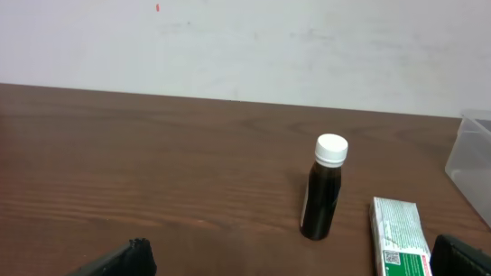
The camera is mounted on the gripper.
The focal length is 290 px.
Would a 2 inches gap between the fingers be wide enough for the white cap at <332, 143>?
yes
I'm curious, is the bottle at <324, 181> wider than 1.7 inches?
no
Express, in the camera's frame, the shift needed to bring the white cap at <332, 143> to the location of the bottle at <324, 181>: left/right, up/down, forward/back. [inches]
left by 0.2 inches, down by 1.4 inches, forward by 0.4 inches
